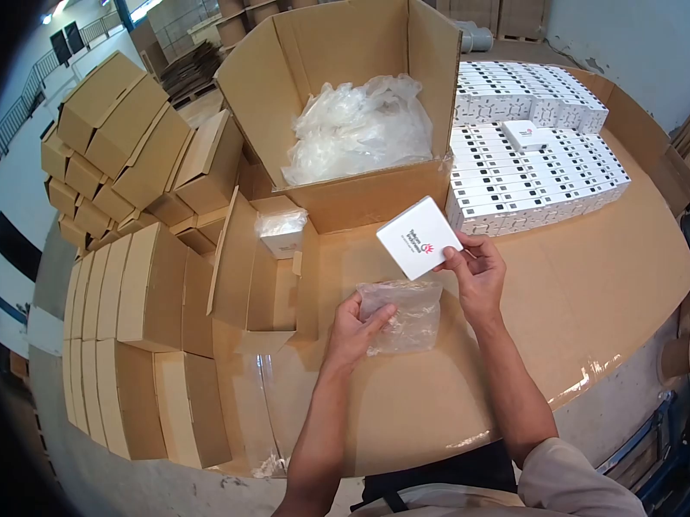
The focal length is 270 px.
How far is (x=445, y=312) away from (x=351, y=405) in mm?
227

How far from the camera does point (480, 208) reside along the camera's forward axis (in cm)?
40.2

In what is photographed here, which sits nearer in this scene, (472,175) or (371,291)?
(371,291)

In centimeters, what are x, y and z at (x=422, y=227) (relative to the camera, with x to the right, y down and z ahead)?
(9.8, -4.0, 32.6)

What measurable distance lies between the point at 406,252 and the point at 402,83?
15.83 inches

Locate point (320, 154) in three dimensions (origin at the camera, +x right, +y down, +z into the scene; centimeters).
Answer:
(-5.2, -19.7, 47.8)

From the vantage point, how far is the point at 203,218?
0.499 m

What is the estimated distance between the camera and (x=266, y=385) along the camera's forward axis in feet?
1.404

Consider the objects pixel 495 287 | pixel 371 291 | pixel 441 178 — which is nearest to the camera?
pixel 495 287

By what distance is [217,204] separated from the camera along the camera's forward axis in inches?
18.99

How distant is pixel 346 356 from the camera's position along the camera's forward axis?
0.356 metres

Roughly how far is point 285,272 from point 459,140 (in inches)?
17.78

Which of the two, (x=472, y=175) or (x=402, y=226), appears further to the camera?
(x=472, y=175)

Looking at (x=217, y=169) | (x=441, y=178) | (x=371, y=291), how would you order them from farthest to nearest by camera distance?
(x=217, y=169) → (x=441, y=178) → (x=371, y=291)

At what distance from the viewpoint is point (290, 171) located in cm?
44.1

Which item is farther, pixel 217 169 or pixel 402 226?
pixel 217 169

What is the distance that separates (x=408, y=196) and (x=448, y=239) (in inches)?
5.91

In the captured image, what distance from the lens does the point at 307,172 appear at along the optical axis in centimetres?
46.5

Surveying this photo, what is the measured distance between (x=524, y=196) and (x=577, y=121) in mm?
363

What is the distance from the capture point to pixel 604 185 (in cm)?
36.1

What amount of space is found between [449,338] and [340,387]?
0.199 metres

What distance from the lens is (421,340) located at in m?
0.388

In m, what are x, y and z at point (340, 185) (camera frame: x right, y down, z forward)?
(-0.008, -0.118, 0.420)
